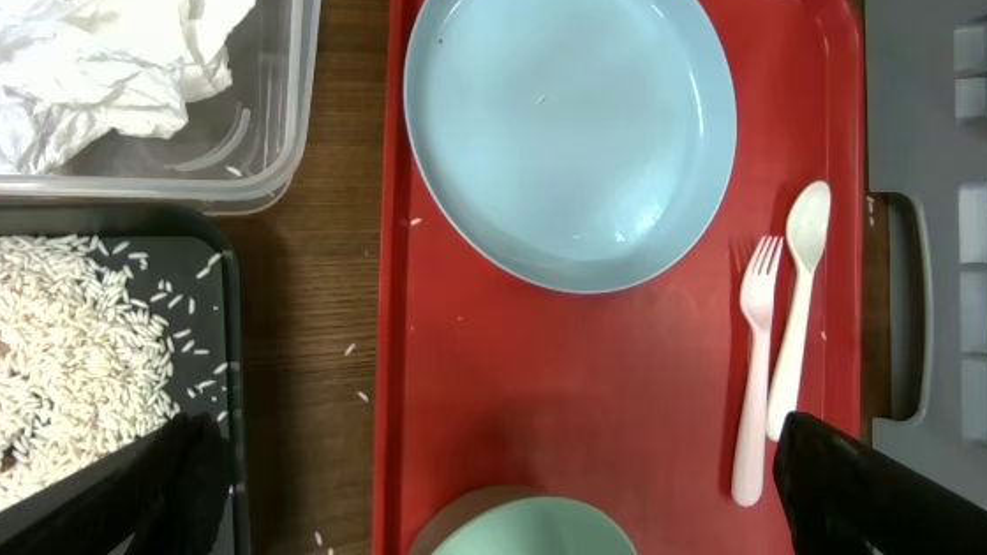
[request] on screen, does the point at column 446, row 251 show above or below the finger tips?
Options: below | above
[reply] above
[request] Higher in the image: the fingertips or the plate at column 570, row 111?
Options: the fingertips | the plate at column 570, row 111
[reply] the plate at column 570, row 111
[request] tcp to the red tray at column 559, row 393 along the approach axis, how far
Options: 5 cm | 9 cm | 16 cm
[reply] 16 cm
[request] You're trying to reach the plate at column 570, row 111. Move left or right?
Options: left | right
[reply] right
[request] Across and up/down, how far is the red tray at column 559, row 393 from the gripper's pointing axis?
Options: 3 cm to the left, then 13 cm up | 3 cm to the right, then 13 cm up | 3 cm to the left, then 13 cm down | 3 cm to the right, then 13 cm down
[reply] 3 cm to the right, then 13 cm down
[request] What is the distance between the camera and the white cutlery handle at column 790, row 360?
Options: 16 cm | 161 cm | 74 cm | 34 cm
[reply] 34 cm
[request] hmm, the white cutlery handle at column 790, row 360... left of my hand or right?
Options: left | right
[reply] right
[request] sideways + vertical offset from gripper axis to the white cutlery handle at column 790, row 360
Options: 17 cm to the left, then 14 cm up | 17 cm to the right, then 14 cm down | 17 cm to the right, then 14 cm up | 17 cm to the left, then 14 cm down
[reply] 17 cm to the right, then 14 cm down
